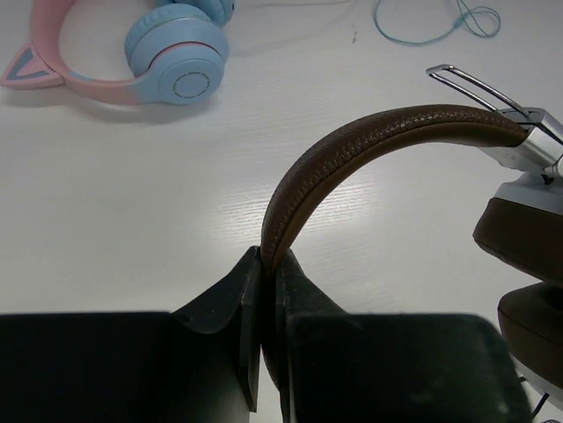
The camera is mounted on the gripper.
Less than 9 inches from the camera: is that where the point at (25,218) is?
No.
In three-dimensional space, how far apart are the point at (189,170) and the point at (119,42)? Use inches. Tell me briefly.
distance from the point at (189,170) to the point at (119,42) is roughly 6.2 inches
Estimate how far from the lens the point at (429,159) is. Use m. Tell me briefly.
The camera is separated from the point at (429,159) by 0.380 metres.
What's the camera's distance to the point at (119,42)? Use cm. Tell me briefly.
The point at (119,42) is at a depth of 34.8 centimetres.
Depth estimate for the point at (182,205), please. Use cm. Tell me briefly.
The point at (182,205) sits 31.7 centimetres from the camera.
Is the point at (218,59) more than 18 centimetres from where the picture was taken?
Yes.
